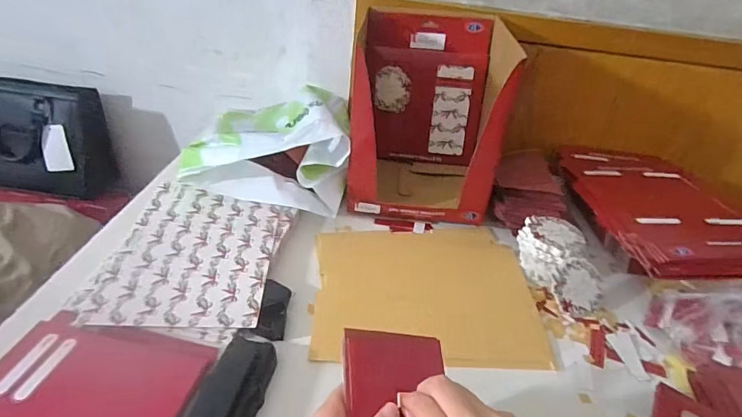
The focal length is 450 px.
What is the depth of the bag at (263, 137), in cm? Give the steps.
Edges: (179, 154), (349, 154)
Physical size: about 25.8 cm
Apparent size = 349 - 179 = 170 px
Distance from the camera = focal length * physical size / apparent size = 450 * 25.8 / 170 = 68.3 cm
